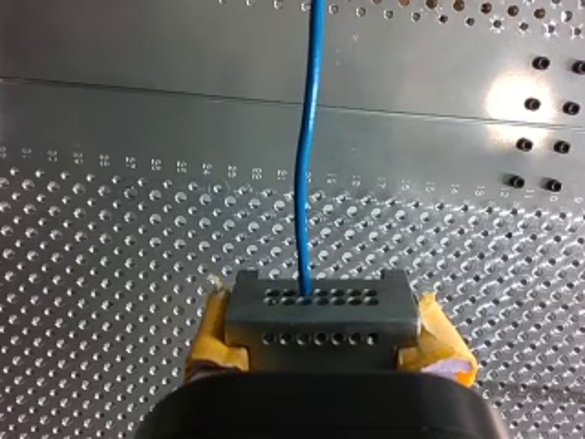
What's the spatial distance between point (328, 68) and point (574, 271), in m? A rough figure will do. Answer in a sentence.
A string stretched from point (328, 68) to point (574, 271) would measure 0.27 m.
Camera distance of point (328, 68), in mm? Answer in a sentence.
From where the picture was taken, point (328, 68) is about 417 mm away.
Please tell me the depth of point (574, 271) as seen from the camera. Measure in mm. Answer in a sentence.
Point (574, 271) is at a depth of 457 mm.
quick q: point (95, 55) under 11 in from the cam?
No
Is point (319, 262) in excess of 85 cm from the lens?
No
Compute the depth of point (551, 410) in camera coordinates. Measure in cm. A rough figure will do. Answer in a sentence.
The depth of point (551, 410) is 49 cm.
